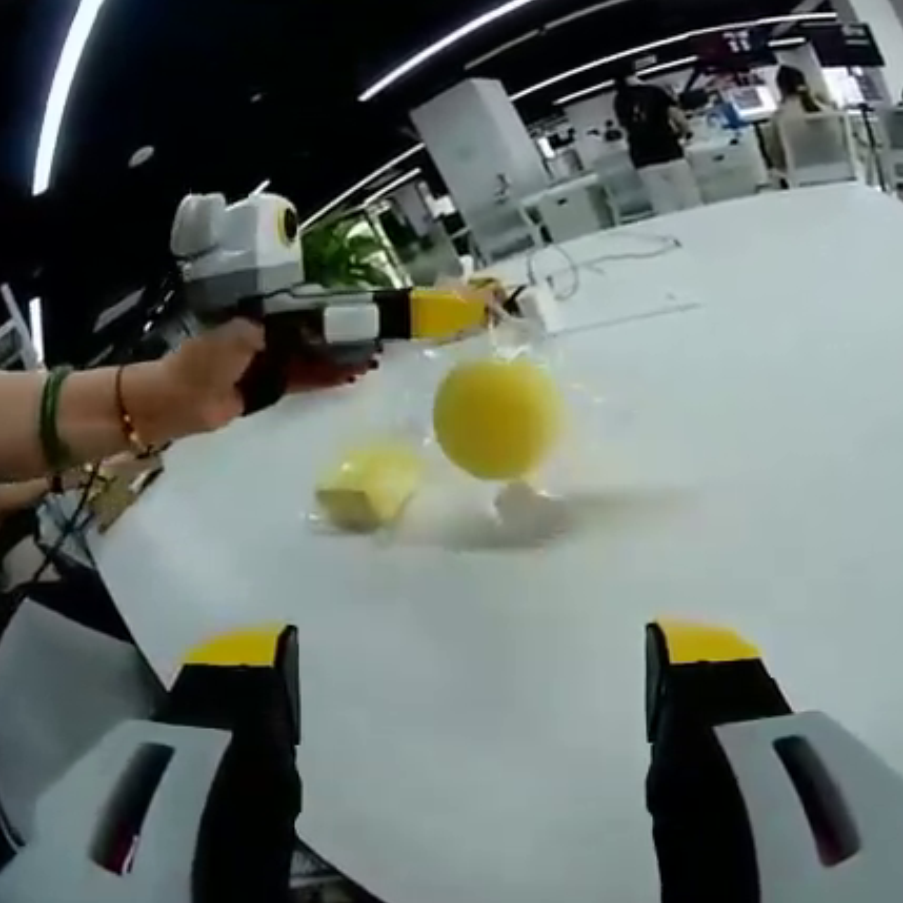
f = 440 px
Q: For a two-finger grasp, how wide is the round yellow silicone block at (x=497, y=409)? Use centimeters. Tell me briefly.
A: In reality, the round yellow silicone block at (x=497, y=409) is 8.0 centimetres wide.
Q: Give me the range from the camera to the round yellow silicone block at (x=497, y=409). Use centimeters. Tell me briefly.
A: The round yellow silicone block at (x=497, y=409) appears at a camera distance of 26.9 centimetres.
